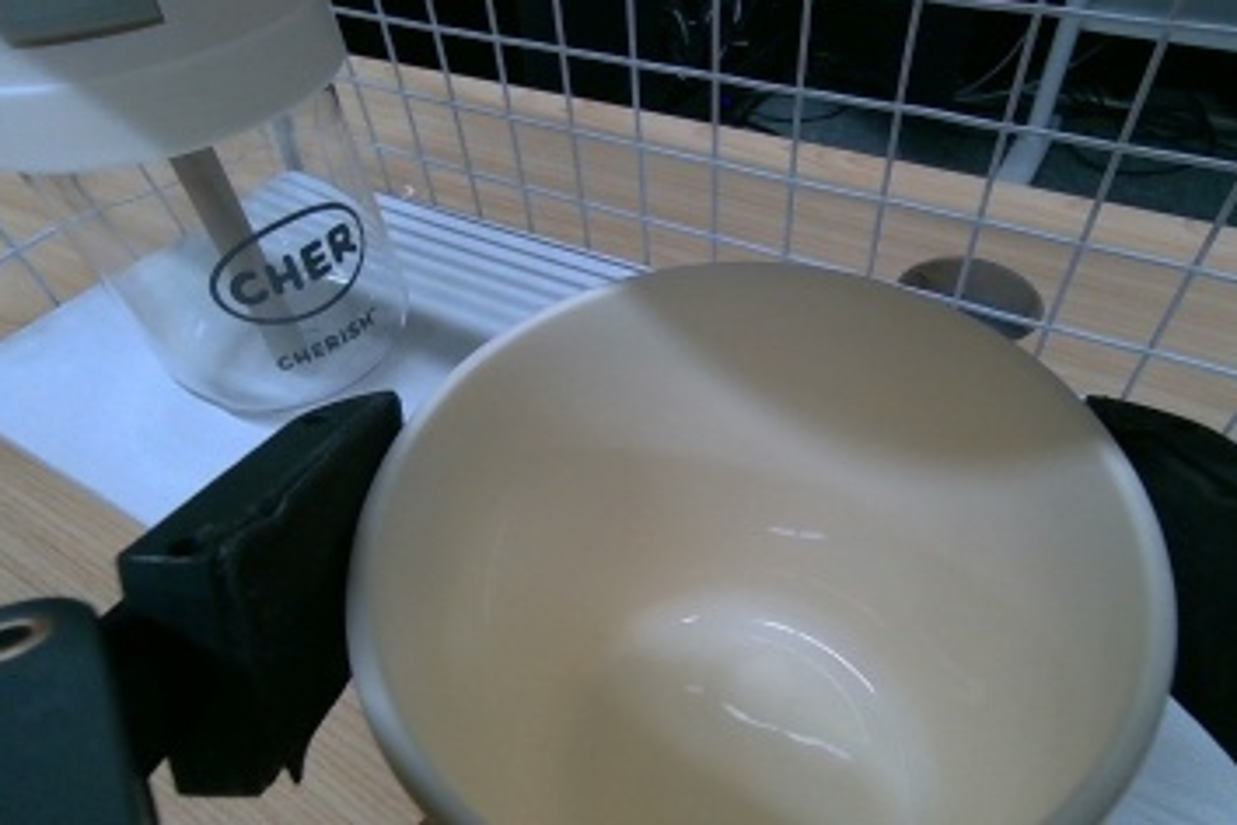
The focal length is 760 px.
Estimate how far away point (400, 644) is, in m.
0.076
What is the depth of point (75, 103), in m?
0.141
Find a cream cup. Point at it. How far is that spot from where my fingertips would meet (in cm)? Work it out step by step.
Where the fingertips would meet: at (733, 449), depth ~ 11.2 cm
Cream cup: at (756, 564), depth ~ 12.0 cm
Forward = object depth - fingertip depth = 12.0 - 11.2 = 0.8 cm
Right of the fingertips ~ 0.4 cm
Down from the fingertips ~ 1.9 cm
Distance = sqrt(forward**2 + right**2 + down**2) = sqrt(0.8**2 + 0.4**2 + 1.9**2) = 2.1 cm
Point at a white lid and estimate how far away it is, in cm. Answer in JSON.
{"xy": [155, 92], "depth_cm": 14.5}
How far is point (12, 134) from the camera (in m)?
0.144
